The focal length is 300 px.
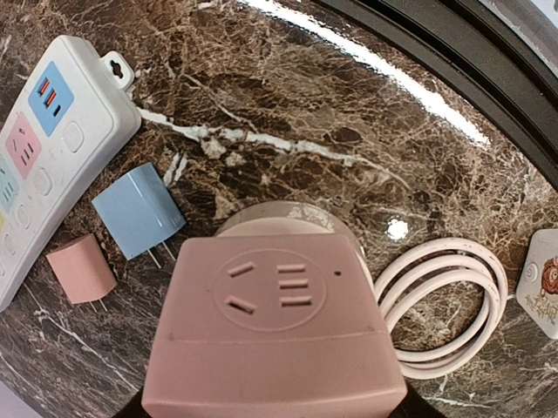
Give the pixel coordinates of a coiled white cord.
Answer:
(453, 305)

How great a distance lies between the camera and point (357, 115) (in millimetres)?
146

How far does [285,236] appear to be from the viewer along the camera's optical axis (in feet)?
0.315

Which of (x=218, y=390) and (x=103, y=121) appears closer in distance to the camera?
(x=218, y=390)

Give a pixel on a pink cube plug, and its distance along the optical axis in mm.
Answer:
(270, 331), 66 mm

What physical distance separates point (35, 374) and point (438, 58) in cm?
55.6

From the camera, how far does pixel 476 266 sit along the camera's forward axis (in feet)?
0.501

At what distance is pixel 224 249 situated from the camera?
90mm

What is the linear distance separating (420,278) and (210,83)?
6.56 inches

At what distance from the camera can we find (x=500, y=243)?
0.504 ft

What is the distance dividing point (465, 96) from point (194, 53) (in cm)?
15.1

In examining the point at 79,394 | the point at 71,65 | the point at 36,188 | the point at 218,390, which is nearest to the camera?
the point at 218,390

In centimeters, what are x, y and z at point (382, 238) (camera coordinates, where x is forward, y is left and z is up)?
(16.4, -6.4, -1.6)

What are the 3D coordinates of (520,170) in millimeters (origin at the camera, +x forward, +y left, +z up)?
(138, -152, 25)

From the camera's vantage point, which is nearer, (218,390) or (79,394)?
(218,390)

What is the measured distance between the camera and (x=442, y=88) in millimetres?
134

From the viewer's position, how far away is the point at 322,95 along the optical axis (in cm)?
14.5

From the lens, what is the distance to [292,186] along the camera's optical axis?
0.162m

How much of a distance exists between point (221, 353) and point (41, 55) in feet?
0.772
